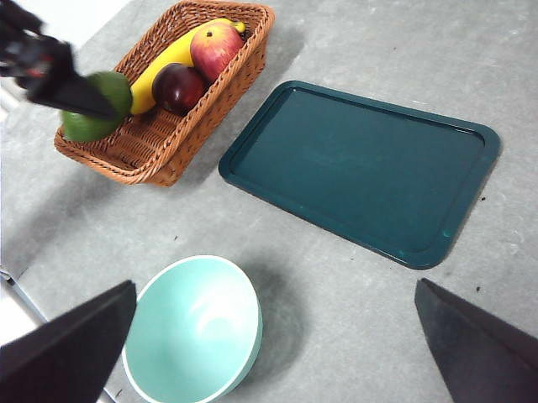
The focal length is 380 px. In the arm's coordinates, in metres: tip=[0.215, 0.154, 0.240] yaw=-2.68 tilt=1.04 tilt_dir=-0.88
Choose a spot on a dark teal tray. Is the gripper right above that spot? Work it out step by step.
Dark teal tray: pixel (362, 171)
Going straight down, the gripper lands at: (372, 398)
Offset right in the picture: about 0.020 m, ignoring height (the point only appears left of the landing spot because of the viewpoint)
Offset up in the picture: about 0.206 m
Picture right, in the arm's axes = (cos(yaw), sin(yaw)) = (cos(-2.68), sin(-2.68)) = (-0.895, -0.445)
Picture up, in the arm's axes = (-sin(yaw), cos(yaw)) = (0.445, -0.895)
Move = offset right * picture right + offset up * picture up = 0.020 * (-0.895, -0.445) + 0.206 * (0.445, -0.895) = (0.074, -0.193) m
New position = tip + move = (0.215, 0.154) + (0.074, -0.193) = (0.289, -0.039) m
Length of the move = sqrt(0.074^2 + (-0.193)^2) = 0.207 m
Lined up (within 0.02 m)? 0.207 >= 0.02, so no
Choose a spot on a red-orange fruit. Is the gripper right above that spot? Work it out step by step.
Red-orange fruit: pixel (215, 49)
Going straight down, the gripper lands at: (372, 398)
Offset right in the picture: about -0.129 m
Offset up in the picture: about 0.381 m
Picture right, in the arm's axes = (cos(yaw), sin(yaw)) = (cos(-2.68), sin(-2.68)) = (-0.895, -0.445)
Picture up, in the arm's axes = (-sin(yaw), cos(yaw)) = (0.445, -0.895)
Move = offset right * picture right + offset up * picture up = -0.129 * (-0.895, -0.445) + 0.381 * (0.445, -0.895) = (0.285, -0.284) m
New position = tip + move = (0.215, 0.154) + (0.285, -0.284) = (0.500, -0.130) m
Length of the move = sqrt(0.285^2 + (-0.284)^2) = 0.402 m
Lined up (within 0.02 m)? 0.402 >= 0.02, so no
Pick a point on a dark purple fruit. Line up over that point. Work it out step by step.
Dark purple fruit: pixel (176, 86)
Going straight down, the gripper lands at: (372, 398)
Offset right in the picture: about -0.180 m
Offset up in the picture: about 0.339 m
Picture right, in the arm's axes = (cos(yaw), sin(yaw)) = (cos(-2.68), sin(-2.68)) = (-0.895, -0.445)
Picture up, in the arm's axes = (-sin(yaw), cos(yaw)) = (0.445, -0.895)
Move = offset right * picture right + offset up * picture up = -0.180 * (-0.895, -0.445) + 0.339 * (0.445, -0.895) = (0.312, -0.223) m
New position = tip + move = (0.215, 0.154) + (0.312, -0.223) = (0.527, -0.069) m
Length of the move = sqrt(0.312^2 + (-0.223)^2) = 0.384 m
Already lined up (within 0.02 m)? 0.384 >= 0.02, so no
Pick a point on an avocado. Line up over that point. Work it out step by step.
Avocado: pixel (116, 91)
Going straight down, the gripper lands at: (372, 398)
Offset right in the picture: about -0.226 m
Offset up in the picture: about 0.301 m
Picture right, in the arm's axes = (cos(yaw), sin(yaw)) = (cos(-2.68), sin(-2.68)) = (-0.895, -0.445)
Picture up, in the arm's axes = (-sin(yaw), cos(yaw)) = (0.445, -0.895)
Move = offset right * picture right + offset up * picture up = -0.226 * (-0.895, -0.445) + 0.301 * (0.445, -0.895) = (0.336, -0.169) m
New position = tip + move = (0.215, 0.154) + (0.336, -0.169) = (0.551, -0.015) m
Length of the move = sqrt(0.336^2 + (-0.169)^2) = 0.376 m
Already lined up (within 0.02 m)? 0.376 >= 0.02, so no
